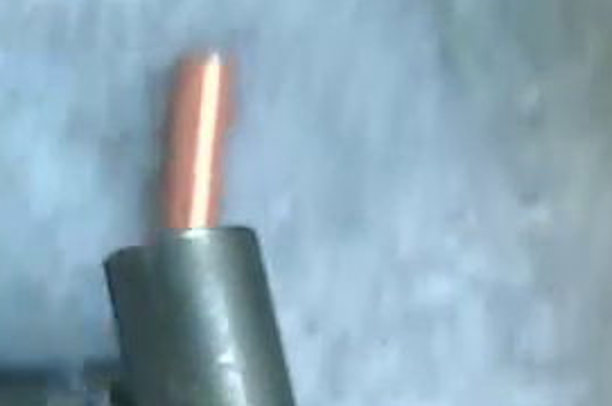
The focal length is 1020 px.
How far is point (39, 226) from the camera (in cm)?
14.7
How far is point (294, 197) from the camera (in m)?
0.148
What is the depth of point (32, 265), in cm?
14.8
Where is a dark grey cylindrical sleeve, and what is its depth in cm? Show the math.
Pixel: (208, 382)
Edge pixels: (136, 405), (286, 371)
Size in the image = √((286 − 136)² + (405 − 371)²) = 154 px
Real size ≈ 1.5 cm
Distance = focal length × real size ÷ size in the image = 1020 × 1.5 ÷ 154 = 9.9 cm
